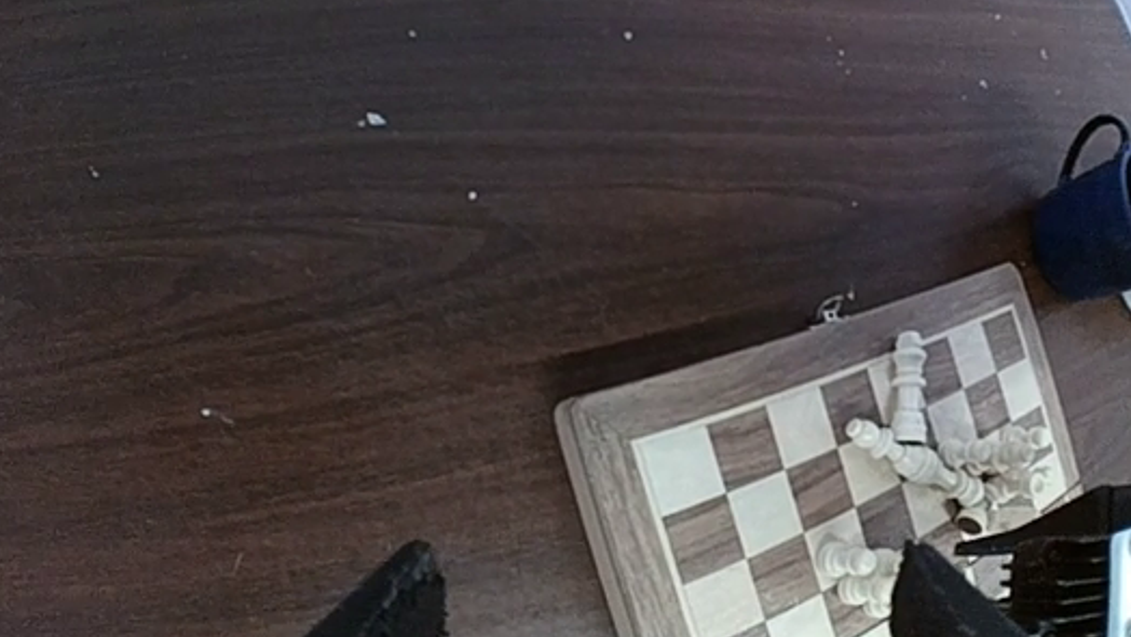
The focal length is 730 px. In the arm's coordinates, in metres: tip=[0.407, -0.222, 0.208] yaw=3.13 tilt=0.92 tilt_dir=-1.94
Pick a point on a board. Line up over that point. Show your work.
Board: at (717, 469)
Spot straight below the gripper: (462, 532)
Gap right in the picture ≈ 0.100 m
Gap up in the picture ≈ 0.029 m
Picture right, in the arm's axes = (cos(yaw), sin(yaw)) = (cos(3.13), sin(3.13)) = (-1.000, 0.012)
Picture up, in the arm's axes = (-sin(yaw), cos(yaw)) = (-0.012, -1.000)
Move = gap right * picture right + gap up * picture up = 0.100 * (-1.000, 0.012) + 0.029 * (-0.012, -1.000) = (-0.100, -0.028) m
Target = tip + move = (0.407, -0.222) + (-0.100, -0.028) = (0.307, -0.250) m
Length of the move = sqrt((-0.100)^2 + (-0.028)^2) = 0.104 m
Lined up to begin with (within 0.02 m)? 0.104 >= 0.02, so no
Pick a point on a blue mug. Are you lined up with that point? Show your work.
Blue mug: at (1110, 232)
Spot straight below the gripper: (462, 532)
Gap right in the picture ≈ 0.360 m
Gap up in the picture ≈ 0.159 m
Picture right, in the arm's axes = (cos(yaw), sin(yaw)) = (cos(3.13), sin(3.13)) = (-1.000, 0.012)
Picture up, in the arm's axes = (-sin(yaw), cos(yaw)) = (-0.012, -1.000)
Move = gap right * picture right + gap up * picture up = 0.360 * (-1.000, 0.012) + 0.159 * (-0.012, -1.000) = (-0.362, -0.155) m
Target = tip + move = (0.407, -0.222) + (-0.362, -0.155) = (0.045, -0.377) m
Length of the move = sqrt((-0.362)^2 + (-0.155)^2) = 0.394 m
Lined up (within 0.02 m)? 0.394 >= 0.02, so no
